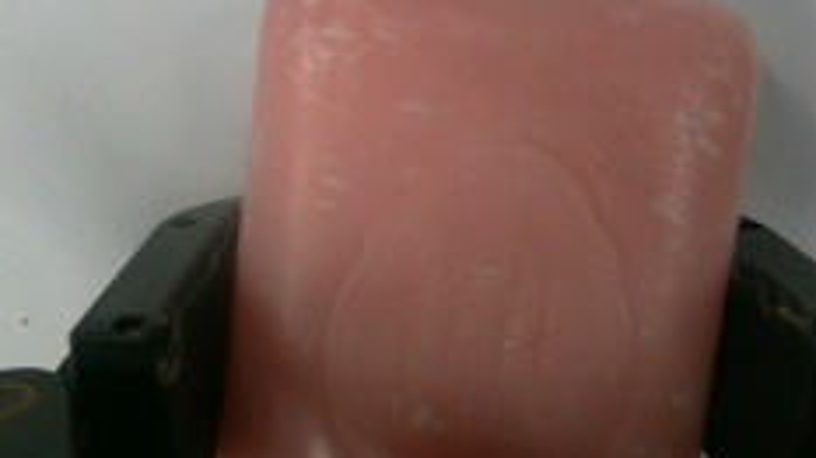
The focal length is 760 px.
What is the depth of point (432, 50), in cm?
6.8
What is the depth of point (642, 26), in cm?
6.8
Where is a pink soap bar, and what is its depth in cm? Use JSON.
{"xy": [506, 110], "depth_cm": 6.7}
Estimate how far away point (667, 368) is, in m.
0.069
